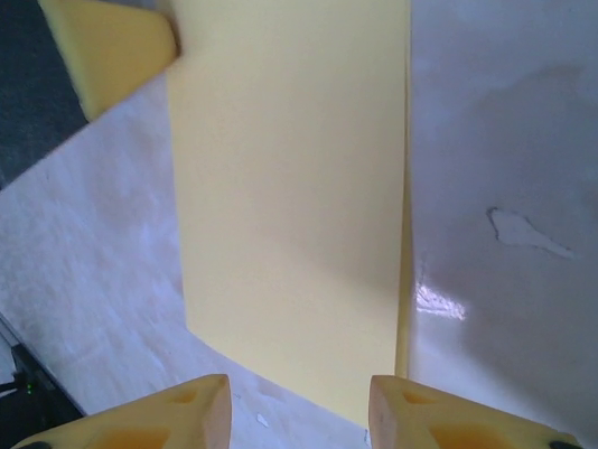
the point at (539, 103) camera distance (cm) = 8
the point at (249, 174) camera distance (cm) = 14
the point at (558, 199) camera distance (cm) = 8
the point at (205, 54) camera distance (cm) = 14
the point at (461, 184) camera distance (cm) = 9
